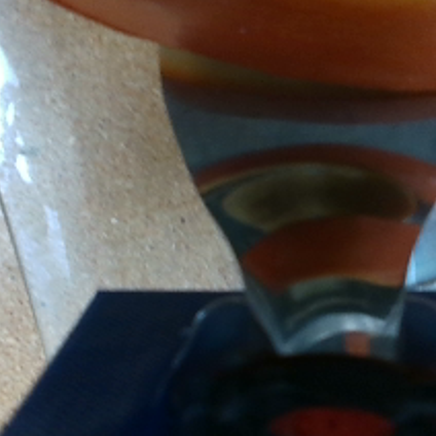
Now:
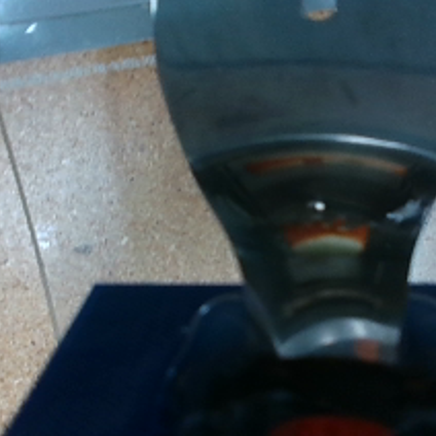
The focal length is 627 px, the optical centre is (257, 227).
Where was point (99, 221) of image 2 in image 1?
[45, 122]
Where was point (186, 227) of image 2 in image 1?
[134, 125]
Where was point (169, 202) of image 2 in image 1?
[115, 100]
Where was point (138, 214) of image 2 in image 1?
[85, 114]
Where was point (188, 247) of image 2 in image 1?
[138, 146]
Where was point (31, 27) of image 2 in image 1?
out of view
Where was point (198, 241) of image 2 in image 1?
[148, 139]
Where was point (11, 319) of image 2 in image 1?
out of view
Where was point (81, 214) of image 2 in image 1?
[25, 116]
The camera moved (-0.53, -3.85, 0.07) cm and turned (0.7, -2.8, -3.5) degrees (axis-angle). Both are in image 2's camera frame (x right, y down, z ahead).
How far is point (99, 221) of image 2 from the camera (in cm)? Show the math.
Match in image 1: (45, 122)
Lens distortion: small
Without the rotation = (45, 122) rotated by (-0.7, 2.8, 3.5) degrees = (85, 120)
Parallax in y = 120 - 221 = -101 px
Pixels from centre = 120 - 227 = -107 px
Depth = (focal length * move down - pixels from centre * move ahead) / parallax = (627 * (-3.85) - (-107) * 0.07) / (-101) = (-2413.95 - (-7.49)) / (-101) = -2406.46 / (-101) = 23.8 cm
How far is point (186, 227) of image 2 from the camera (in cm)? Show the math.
Match in image 1: (134, 125)
Lens distortion: small
Without the rotation = (134, 125) rotated by (-0.7, 2.8, 3.5) degrees = (172, 127)
Parallax in y = 127 - 227 = -100 px
Pixels from centre = 127 - 227 = -100 px
Depth = (focal length * move down - pixels from centre * move ahead) / parallax = (627 * (-3.85) - (-100) * 0.07) / (-100) = (-2413.95 - (-7)) / (-100) = -2406.95 / (-100) = 24.1 cm
